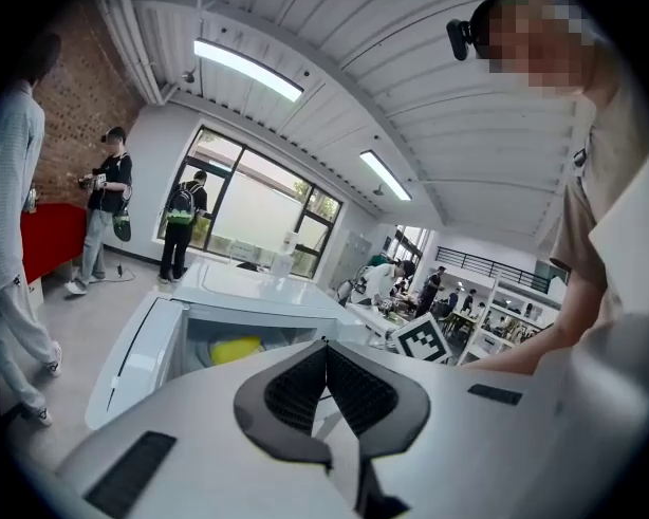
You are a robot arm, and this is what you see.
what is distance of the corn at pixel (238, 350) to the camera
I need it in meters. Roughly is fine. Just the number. 0.35
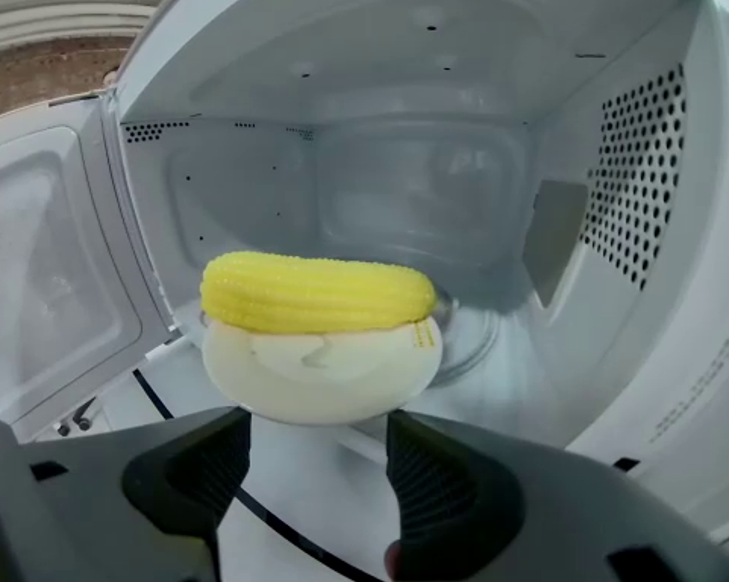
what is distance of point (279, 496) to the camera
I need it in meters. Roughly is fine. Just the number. 0.11
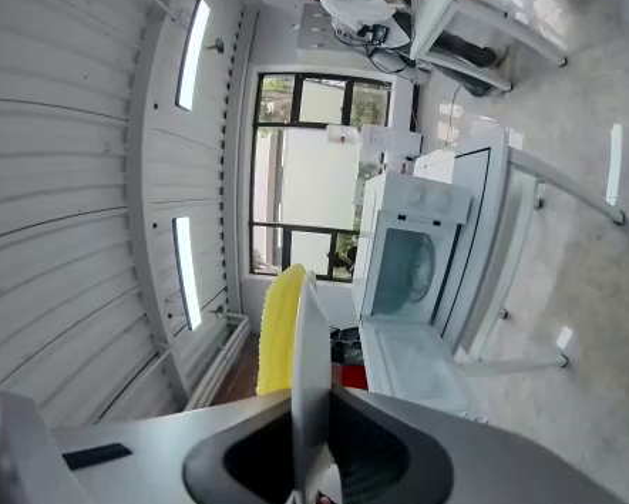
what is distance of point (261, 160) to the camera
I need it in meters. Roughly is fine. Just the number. 3.51
